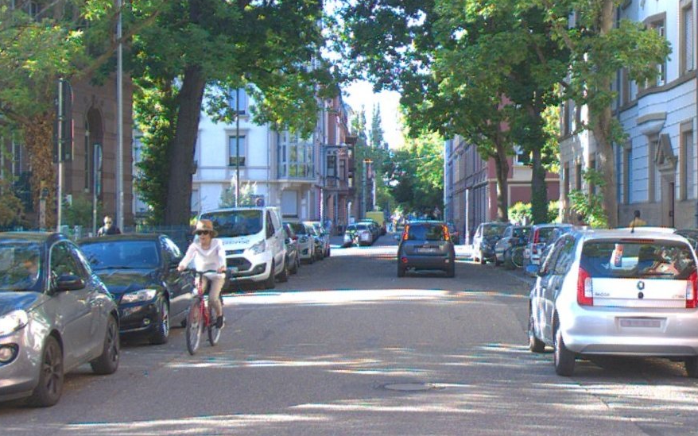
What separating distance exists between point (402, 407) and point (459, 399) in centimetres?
70

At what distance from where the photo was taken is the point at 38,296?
1155 centimetres

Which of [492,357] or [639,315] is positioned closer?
[639,315]

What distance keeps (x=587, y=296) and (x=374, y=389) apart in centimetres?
259

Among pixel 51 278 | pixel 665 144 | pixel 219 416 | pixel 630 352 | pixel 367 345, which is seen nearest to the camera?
pixel 219 416

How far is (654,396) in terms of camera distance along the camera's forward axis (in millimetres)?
11479

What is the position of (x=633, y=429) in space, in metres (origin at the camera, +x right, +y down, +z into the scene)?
(2.17, 1.54, 9.65)

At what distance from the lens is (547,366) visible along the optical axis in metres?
13.8

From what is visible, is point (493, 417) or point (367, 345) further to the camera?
point (367, 345)

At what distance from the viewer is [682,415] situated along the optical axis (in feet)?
34.1

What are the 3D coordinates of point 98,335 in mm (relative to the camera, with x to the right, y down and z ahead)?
(-2451, 1109, 13095)

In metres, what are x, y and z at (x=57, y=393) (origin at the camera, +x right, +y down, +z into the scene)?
(-2.51, 1.45, 11.56)

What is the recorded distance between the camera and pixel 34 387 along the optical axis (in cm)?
1118

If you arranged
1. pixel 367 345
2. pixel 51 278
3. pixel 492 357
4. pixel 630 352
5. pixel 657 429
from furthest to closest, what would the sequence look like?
pixel 367 345 → pixel 492 357 → pixel 630 352 → pixel 51 278 → pixel 657 429

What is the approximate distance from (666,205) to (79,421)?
27.2 metres

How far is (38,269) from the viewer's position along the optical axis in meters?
12.9

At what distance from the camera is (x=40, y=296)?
38.4ft

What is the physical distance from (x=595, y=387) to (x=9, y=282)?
18.0 feet

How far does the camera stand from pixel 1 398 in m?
11.0

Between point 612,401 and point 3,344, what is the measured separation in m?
5.20

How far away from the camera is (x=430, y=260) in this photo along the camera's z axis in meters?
35.2

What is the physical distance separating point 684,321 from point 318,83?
44329 mm
